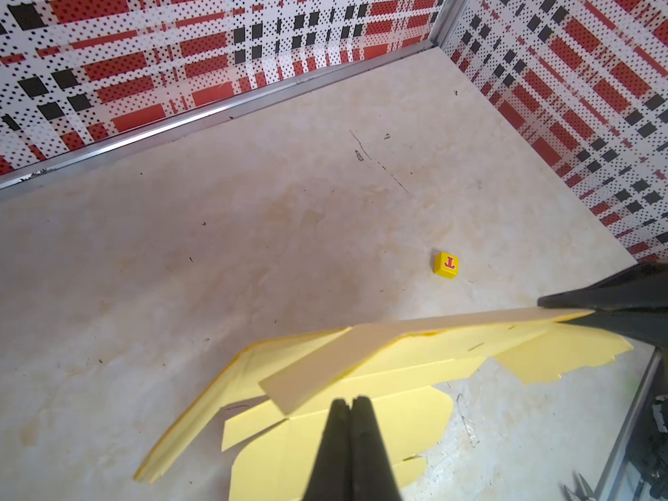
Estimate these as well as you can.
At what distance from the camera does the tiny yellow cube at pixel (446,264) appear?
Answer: Approximately 43.9 cm
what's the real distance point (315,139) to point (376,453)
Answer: Approximately 47.9 cm
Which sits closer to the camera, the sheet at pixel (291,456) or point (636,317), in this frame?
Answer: Point (636,317)
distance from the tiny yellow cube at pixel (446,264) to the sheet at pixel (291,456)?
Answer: Approximately 31.1 cm
